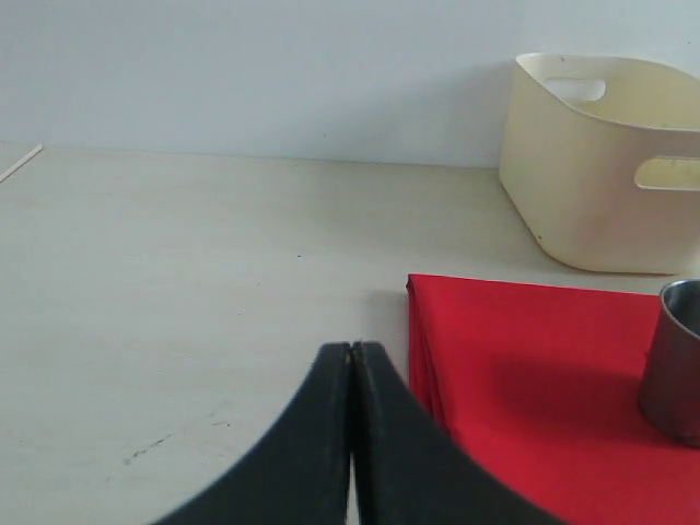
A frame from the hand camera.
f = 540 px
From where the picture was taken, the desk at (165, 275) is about 459 mm away.
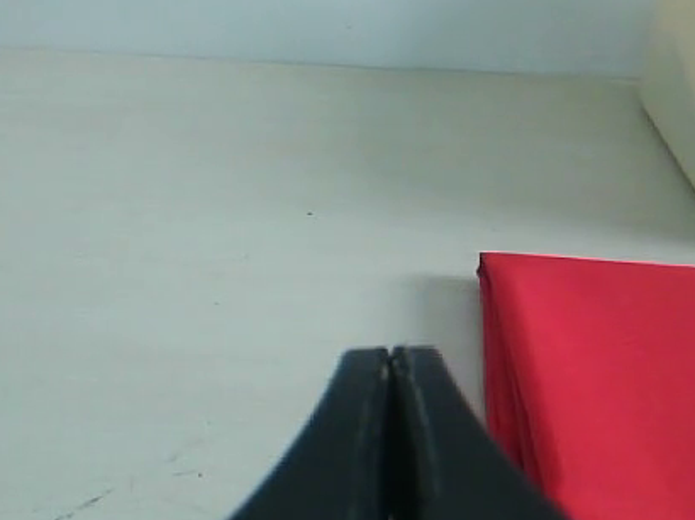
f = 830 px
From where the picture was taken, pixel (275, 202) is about 501 mm away.
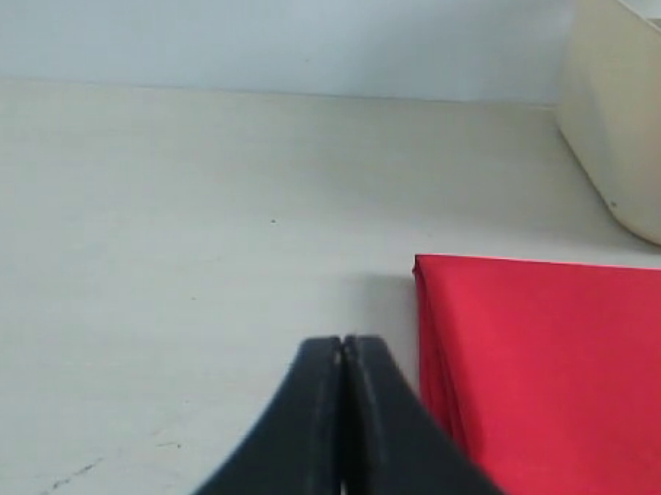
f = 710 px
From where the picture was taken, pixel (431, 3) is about 624 mm away.
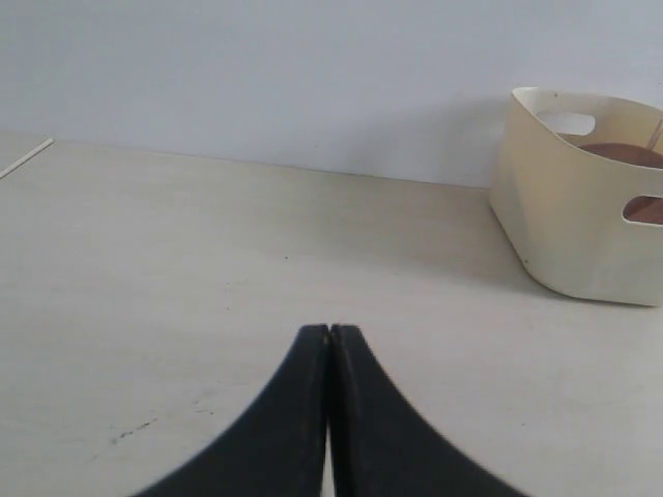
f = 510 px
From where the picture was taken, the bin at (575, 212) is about 450 mm away.
